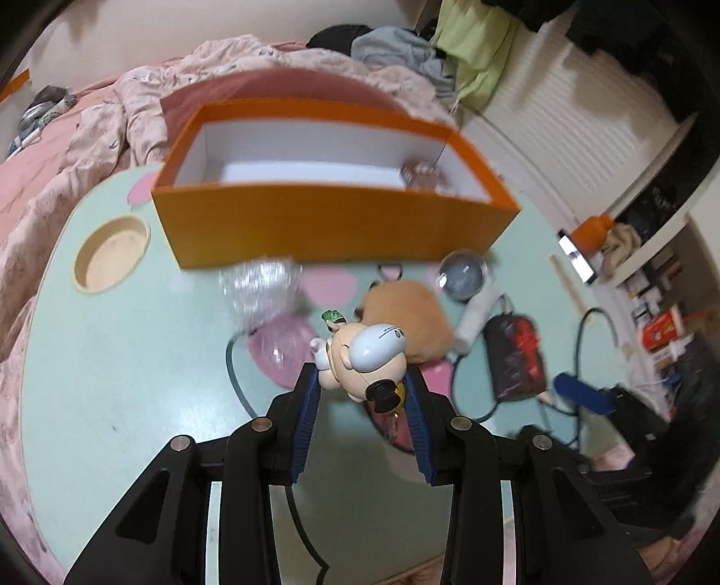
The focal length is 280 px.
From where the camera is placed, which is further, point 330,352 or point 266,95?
point 266,95

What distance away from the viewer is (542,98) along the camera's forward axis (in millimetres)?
508

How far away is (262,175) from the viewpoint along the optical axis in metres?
0.216

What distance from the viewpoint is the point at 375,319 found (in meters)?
0.142

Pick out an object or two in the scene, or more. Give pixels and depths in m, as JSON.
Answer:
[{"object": "orange box", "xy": [332, 225], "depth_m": 0.157}, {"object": "figurine", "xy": [360, 359], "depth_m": 0.102}]

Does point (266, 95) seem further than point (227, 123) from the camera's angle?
Yes

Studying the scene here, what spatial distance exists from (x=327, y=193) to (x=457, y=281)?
113mm

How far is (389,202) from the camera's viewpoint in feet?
0.491

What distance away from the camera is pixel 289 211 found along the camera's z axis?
13.9 cm

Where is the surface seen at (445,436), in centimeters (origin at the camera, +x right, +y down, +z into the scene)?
(2.7, 4.1, 7.5)

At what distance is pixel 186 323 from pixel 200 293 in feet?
0.072

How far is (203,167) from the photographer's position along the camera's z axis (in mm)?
190

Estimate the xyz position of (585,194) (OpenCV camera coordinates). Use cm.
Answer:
(60.0, -28.4, 50.8)

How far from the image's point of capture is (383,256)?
0.648 feet

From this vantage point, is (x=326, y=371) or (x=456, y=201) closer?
(x=326, y=371)

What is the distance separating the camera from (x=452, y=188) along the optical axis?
9.70 inches

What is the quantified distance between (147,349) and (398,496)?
0.162m

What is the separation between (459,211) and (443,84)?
95.4cm
